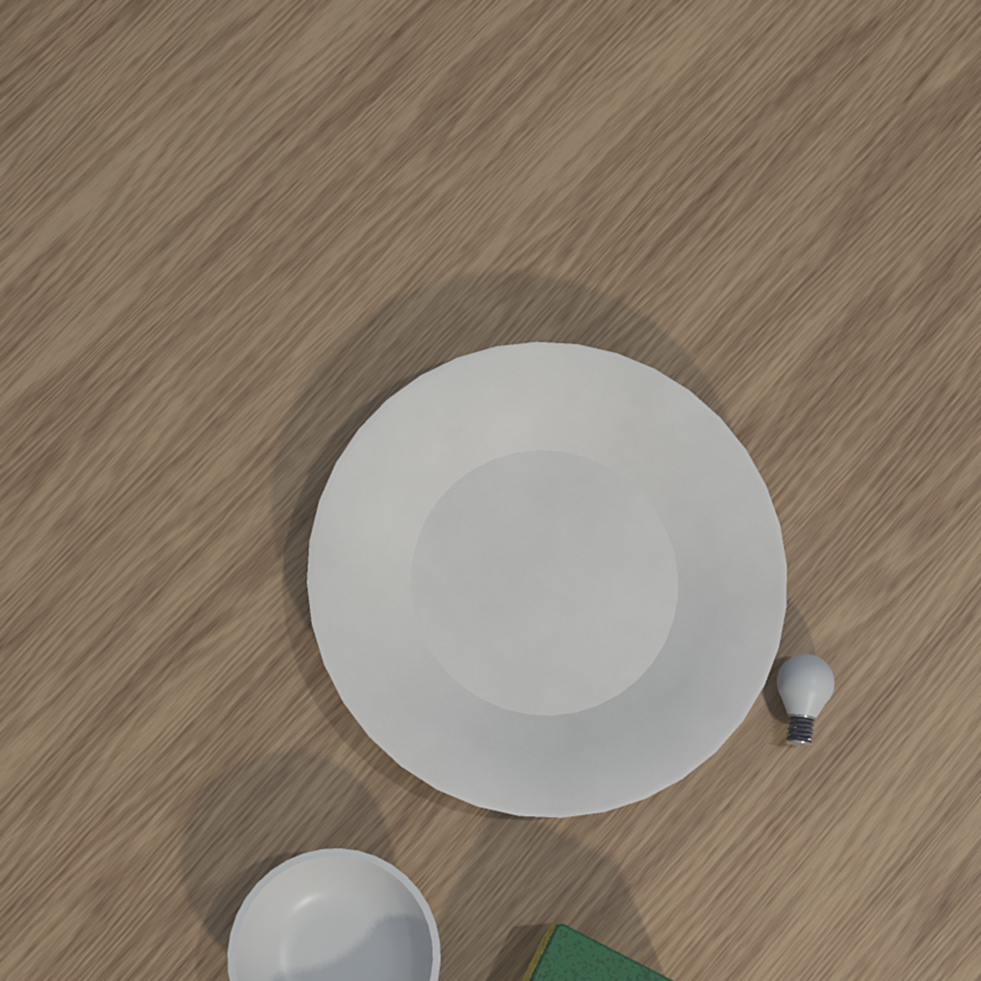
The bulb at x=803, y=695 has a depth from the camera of 81.7 centimetres.
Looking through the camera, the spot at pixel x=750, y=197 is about 88.5 centimetres away.
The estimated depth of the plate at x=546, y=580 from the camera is 83.8 centimetres.
